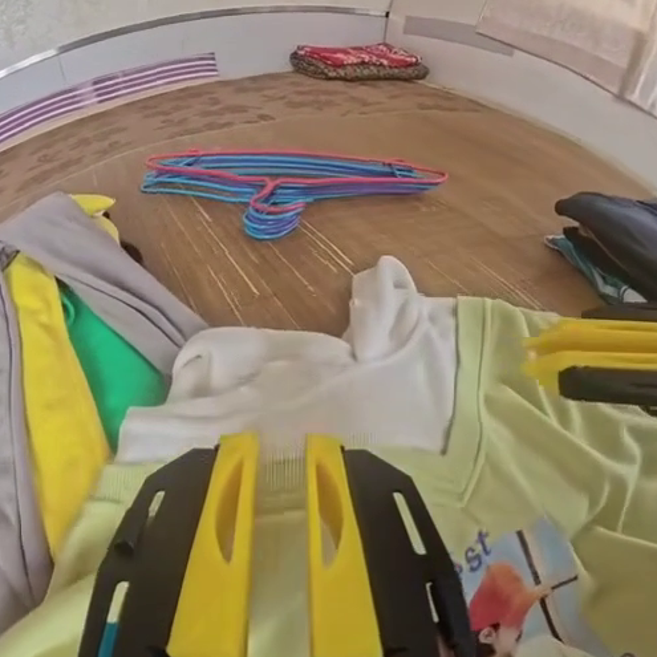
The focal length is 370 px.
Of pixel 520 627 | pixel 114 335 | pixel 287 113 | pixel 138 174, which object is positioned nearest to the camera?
pixel 520 627

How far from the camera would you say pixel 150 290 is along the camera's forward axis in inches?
11.67

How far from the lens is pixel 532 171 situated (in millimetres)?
781

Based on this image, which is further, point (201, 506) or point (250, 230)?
point (250, 230)

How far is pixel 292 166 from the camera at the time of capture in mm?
579

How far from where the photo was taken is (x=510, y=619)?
0.537 ft

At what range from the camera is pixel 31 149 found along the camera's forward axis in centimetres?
102.1

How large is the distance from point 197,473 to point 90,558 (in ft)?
0.36

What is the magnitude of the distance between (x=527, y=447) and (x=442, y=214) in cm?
38.3

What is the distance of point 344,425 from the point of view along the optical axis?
200mm

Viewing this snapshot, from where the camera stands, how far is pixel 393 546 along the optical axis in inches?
2.89

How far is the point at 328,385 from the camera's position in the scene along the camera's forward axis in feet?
0.73

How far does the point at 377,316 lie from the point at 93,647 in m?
0.26

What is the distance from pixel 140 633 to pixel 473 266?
1.512 feet

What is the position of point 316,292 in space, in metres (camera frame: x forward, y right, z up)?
(0.373, -0.011, 0.036)

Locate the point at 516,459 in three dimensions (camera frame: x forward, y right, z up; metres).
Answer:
(0.233, 0.134, -0.084)

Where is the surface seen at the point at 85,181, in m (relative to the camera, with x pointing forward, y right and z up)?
(0.661, -0.477, 0.333)

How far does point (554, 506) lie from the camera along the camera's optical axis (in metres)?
0.21

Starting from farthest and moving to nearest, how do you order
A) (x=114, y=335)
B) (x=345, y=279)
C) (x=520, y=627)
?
(x=345, y=279) → (x=114, y=335) → (x=520, y=627)

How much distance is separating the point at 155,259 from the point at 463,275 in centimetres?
34.9

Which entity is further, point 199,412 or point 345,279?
point 345,279

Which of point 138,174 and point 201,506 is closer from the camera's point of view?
point 201,506

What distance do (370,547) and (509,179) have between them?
0.81m
